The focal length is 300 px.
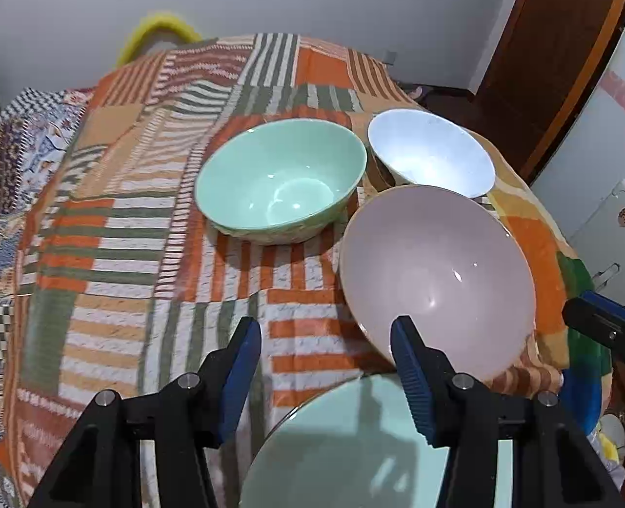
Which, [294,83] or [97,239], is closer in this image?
[97,239]

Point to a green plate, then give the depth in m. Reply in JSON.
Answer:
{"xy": [352, 473], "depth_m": 0.157}

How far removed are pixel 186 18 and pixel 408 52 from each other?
1.293 meters

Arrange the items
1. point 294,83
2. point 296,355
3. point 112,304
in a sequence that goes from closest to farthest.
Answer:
1. point 296,355
2. point 112,304
3. point 294,83

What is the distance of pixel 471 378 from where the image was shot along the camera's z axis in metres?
0.072

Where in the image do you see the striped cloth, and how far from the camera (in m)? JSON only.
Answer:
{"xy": [132, 234], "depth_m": 0.258}

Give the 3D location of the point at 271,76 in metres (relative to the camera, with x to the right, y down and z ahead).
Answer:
(-0.082, -0.334, 0.493)

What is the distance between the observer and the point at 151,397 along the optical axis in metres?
0.072

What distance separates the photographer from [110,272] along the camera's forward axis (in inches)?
9.23

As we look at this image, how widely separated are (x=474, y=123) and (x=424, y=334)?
81.09 inches

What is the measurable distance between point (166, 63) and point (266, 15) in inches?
35.15

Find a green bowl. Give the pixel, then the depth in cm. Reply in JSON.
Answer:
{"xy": [281, 180], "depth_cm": 28.7}

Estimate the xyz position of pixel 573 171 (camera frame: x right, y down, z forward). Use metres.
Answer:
(1.094, -0.345, 0.870)

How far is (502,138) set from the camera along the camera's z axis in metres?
1.685

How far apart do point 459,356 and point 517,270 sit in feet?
0.287

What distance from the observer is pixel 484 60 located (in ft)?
5.255

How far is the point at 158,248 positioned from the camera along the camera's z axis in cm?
25.4

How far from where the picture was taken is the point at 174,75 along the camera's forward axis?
49.5 cm

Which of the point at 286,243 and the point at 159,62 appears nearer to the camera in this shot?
the point at 286,243

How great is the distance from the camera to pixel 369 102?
1.480 feet
